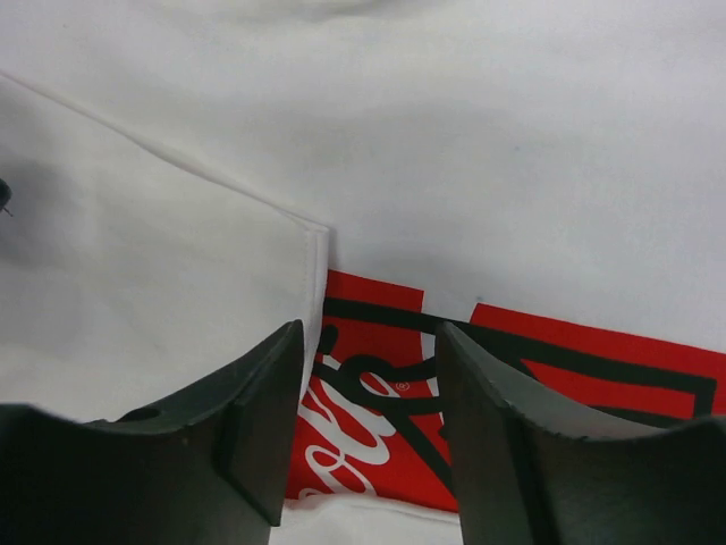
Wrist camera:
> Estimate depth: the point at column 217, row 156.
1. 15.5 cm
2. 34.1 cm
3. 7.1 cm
1. 15.5 cm
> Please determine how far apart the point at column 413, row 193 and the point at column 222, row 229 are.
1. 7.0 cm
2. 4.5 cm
1. 7.0 cm
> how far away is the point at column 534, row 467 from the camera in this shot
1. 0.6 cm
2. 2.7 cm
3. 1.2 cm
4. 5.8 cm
4. 5.8 cm
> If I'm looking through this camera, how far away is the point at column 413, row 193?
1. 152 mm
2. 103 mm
1. 152 mm
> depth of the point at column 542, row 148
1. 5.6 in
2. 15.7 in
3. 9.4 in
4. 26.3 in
1. 5.6 in
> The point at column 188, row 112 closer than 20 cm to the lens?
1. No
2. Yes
2. Yes
